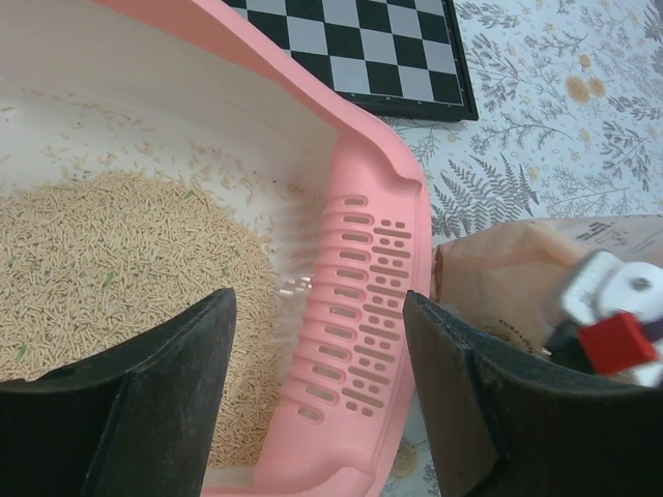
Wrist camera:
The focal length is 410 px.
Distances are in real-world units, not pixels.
The straight-line distance between pixel (91, 137) and pixel (312, 425) is 25.0 cm.
The difference in camera distance, pixel (362, 113) minus pixel (201, 355), is 15.5 cm.
The distance between the lens and pixel (312, 425) is 21.9 cm.
From the camera's viewpoint, the closer of pixel (592, 44) and pixel (91, 137) is pixel (91, 137).
Of pixel (484, 441) and pixel (66, 205), nearest the camera position is pixel (484, 441).
Measured point to point, pixel (592, 44) and pixel (362, 113) are 48.6 cm apart.
The real-world distance between pixel (484, 441) and pixel (201, 355) is approximately 7.3 cm.
